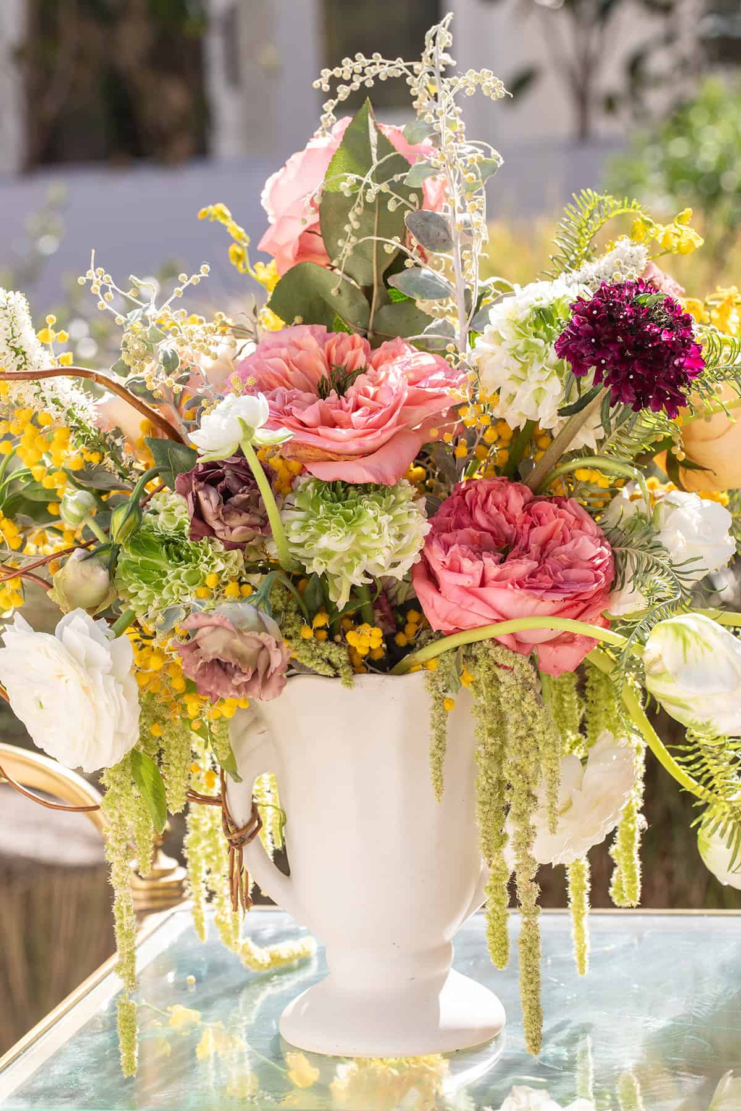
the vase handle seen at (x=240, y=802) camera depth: 95.8 centimeters
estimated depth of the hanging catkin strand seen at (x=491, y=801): 87.7 centimeters
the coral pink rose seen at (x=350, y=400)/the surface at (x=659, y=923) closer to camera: The coral pink rose seen at (x=350, y=400)
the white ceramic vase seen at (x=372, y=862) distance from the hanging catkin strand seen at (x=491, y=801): 8.6 centimeters
